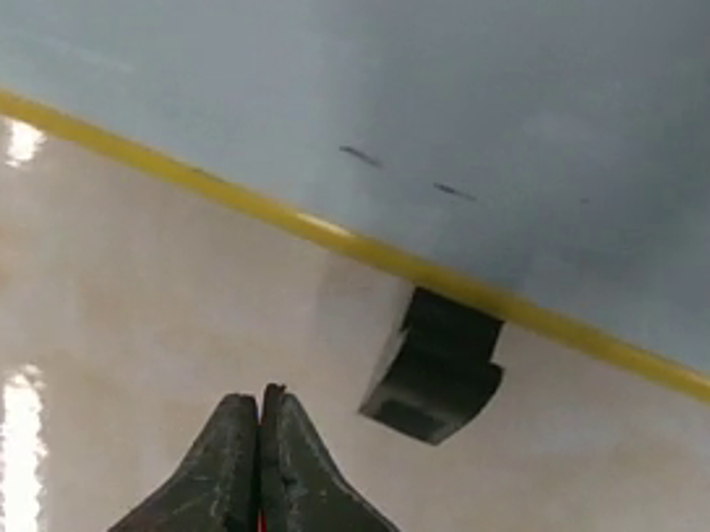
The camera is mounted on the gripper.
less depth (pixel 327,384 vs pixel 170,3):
pixel 170,3
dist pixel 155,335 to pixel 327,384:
32 millimetres
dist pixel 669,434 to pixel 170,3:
101 millimetres
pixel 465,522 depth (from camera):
180 millimetres
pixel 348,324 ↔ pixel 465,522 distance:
42 millimetres
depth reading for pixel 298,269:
167 millimetres
